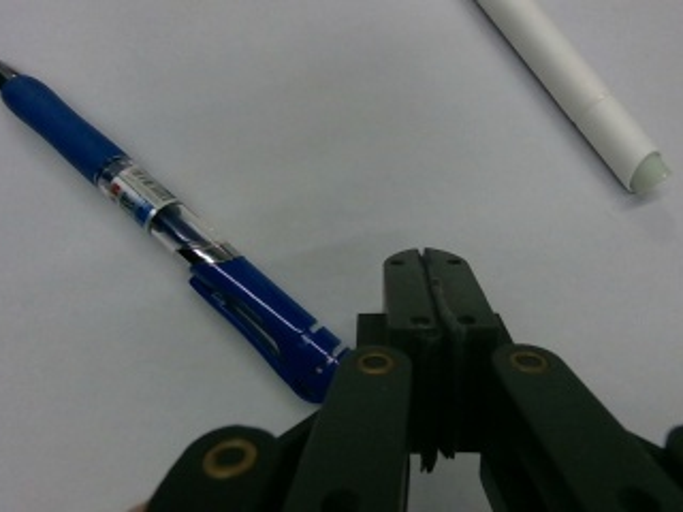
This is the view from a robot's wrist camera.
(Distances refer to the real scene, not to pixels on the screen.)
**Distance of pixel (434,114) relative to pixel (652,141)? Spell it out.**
three inches

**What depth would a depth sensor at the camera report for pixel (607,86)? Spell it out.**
six inches

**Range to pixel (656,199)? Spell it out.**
five inches

